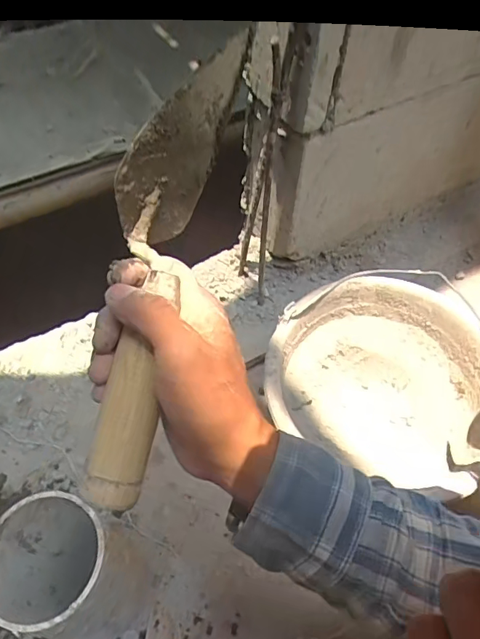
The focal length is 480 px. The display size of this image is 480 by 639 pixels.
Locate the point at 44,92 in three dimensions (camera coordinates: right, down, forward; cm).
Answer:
(-36.9, -42.8, 91.0)

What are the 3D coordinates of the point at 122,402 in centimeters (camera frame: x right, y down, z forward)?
(-6.3, 4.5, 25.9)

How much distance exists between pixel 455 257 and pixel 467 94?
10.45 inches

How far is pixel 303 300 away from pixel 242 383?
271 mm

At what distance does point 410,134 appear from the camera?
2.053 feet

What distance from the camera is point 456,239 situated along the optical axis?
80.1 cm

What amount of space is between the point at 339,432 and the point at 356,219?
1.078ft

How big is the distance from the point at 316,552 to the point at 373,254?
582mm

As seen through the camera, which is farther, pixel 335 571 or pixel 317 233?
pixel 317 233

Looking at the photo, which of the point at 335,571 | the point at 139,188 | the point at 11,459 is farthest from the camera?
the point at 11,459

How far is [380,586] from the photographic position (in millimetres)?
253

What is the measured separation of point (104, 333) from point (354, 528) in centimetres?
16.8

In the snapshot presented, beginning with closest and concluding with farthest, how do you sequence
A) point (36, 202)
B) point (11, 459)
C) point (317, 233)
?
point (11, 459) → point (317, 233) → point (36, 202)

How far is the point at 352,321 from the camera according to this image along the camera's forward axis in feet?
1.85

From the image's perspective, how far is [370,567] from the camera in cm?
25.2

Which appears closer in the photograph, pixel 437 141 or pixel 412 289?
pixel 412 289

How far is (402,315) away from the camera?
56.2cm

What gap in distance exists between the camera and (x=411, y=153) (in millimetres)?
661

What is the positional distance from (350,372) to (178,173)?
32.7 centimetres

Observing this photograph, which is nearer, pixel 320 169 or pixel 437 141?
pixel 320 169

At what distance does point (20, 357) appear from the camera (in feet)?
2.04

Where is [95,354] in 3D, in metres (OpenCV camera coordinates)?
(-0.080, 0.020, 0.269)

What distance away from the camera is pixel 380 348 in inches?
21.56
